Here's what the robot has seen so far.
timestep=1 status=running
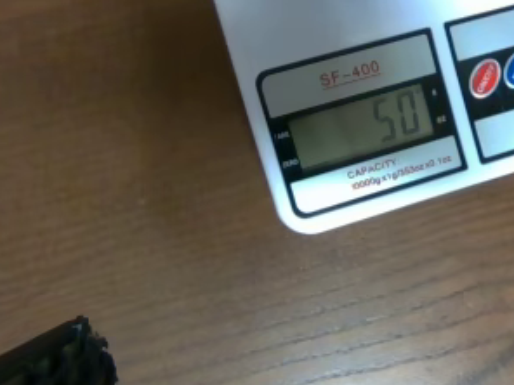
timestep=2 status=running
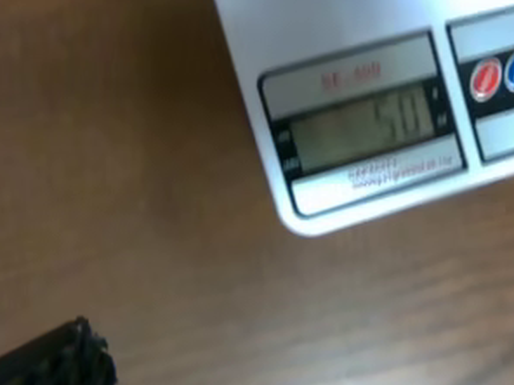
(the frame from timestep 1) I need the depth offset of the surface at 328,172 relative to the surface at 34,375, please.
11.6 cm more distance.
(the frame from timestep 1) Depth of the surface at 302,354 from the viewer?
Looks like 22.0 cm.
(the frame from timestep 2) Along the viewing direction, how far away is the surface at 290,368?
22.0 cm, roughly.
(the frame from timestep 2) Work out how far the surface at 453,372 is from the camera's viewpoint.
Estimated at 21.5 cm.
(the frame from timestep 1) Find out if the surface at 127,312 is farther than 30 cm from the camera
No.
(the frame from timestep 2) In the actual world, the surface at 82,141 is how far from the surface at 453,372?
That's roughly 16.8 cm.
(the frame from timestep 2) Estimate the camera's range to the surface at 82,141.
It's roughly 22.9 cm from the lens.
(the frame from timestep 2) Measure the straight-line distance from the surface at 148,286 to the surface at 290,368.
It comes to 6.2 cm.
